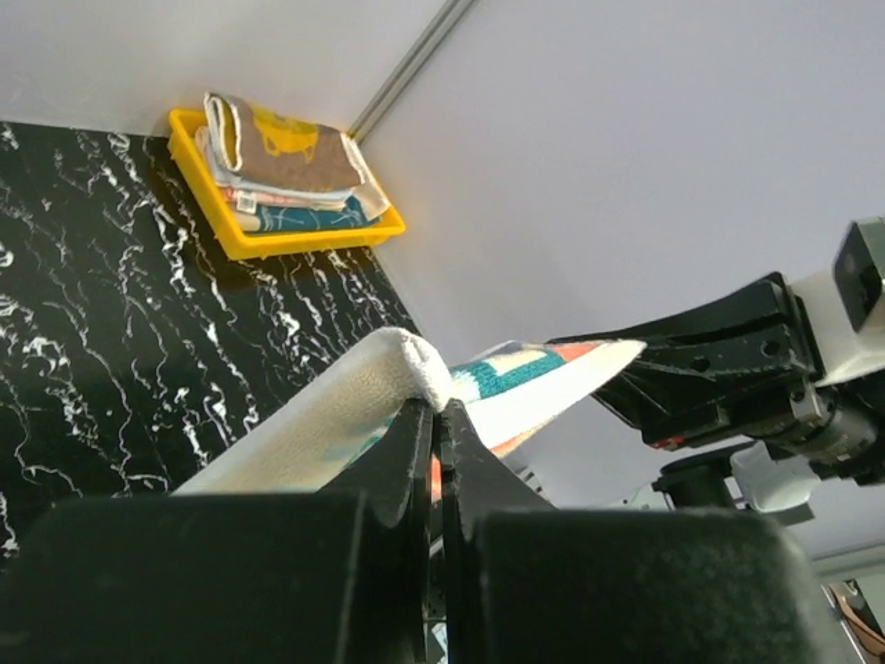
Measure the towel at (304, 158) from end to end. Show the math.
True span ≈ 25.6 cm
Endpoints: (209, 128), (363, 177)
Span in the image = √((363 - 209)² + (177 - 128)²) = 162 px
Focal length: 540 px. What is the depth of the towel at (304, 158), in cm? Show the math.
Depth = focal length × true span / span in the image = 540 × 25.6 / 162 = 85.3 cm
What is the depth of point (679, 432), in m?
0.303
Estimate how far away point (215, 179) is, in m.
0.773
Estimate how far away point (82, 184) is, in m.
0.699
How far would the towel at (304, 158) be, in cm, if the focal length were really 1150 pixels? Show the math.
Depth = focal length × true span / span in the image = 1150 × 25.6 / 162 = 181.7 cm
